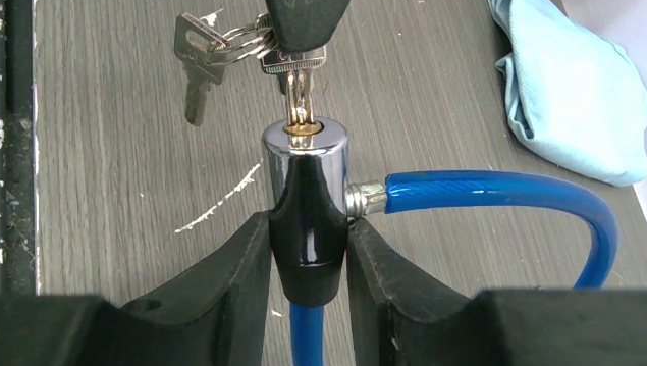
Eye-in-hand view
Point to a small silvery key.
[300, 104]
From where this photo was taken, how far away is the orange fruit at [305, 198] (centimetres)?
I don't see an orange fruit.
Distance of the spot at pixel [388, 141] from camera < 65 centimeters?
yes
